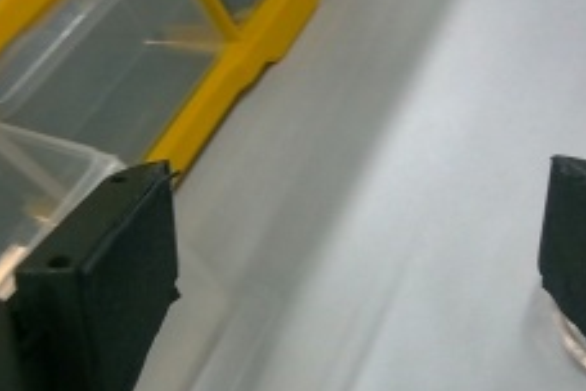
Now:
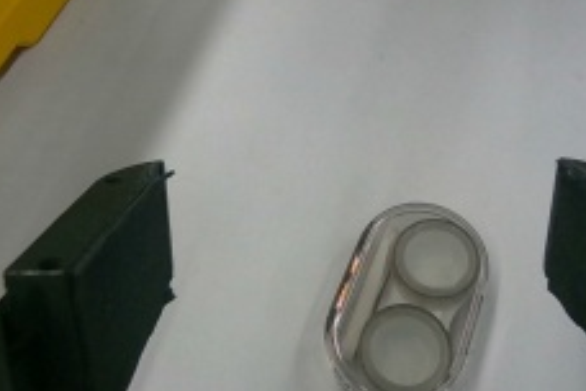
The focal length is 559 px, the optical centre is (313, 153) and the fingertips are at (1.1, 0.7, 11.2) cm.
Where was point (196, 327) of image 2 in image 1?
[422, 296]
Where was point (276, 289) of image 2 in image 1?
[500, 263]
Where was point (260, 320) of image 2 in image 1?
[485, 291]
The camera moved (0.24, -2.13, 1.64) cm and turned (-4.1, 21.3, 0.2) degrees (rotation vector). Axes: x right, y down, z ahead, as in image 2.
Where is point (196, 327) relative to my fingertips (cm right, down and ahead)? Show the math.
Same point in image 1: (422, 296)
Lens distortion: small
Without the rotation = (422, 296) rotated by (4.1, -21.3, -0.2) degrees = (212, 253)
Shift in y = 253 - 327 = -74 px
Pixels from centre = 253 - 153 = 100 px
Depth = (focal length * move down - pixels from centre * move ahead) / shift = (559 * (-2.13) - 100 * 1.64) / (-74) = (-1190.67 - 164) / (-74) = -1354.67 / (-74) = 18.3 cm
Right of the camera = (x - centre x) * depth / focal length = (196 - 313) * 18.3 / 559 = -3.8 cm
Down from the camera = (y - centre y) * depth / focal length = (327 - 153) * 18.3 / 559 = 5.7 cm
From the fingertips = (right, down, depth) - fingertips = (-3.8, 5.7, 18.3) - (1.1, 0.7, 11.2) = (-4.9, 5.0, 7.1) cm
Between the fingers? no
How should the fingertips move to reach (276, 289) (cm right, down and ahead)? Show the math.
Same point in image 1: (500, 263)
Lens distortion: small
Without the rotation = (500, 263) rotated by (4.1, -21.3, -0.2) degrees = (285, 217)
Shift in y = 217 - 289 = -72 px
Pixels from centre = 217 - 153 = 64 px
Depth = (focal length * move down - pixels from centre * move ahead) / shift = (559 * (-2.13) - 64 * 1.64) / (-72) = (-1190.67 - 104.96) / (-72) = -1295.63 / (-72) = 18.0 cm
Right of the camera = (x - centre x) * depth / focal length = (276 - 313) * 18.0 / 559 = -1.2 cm
Down from the camera = (y - centre y) * depth / focal length = (289 - 153) * 18.0 / 559 = 4.4 cm
From the fingertips = (right, down, depth) - fingertips = (-1.2, 4.4, 18.0) - (1.1, 0.7, 11.2) = (-2.3, 3.7, 6.8) cm
Between the fingers? no
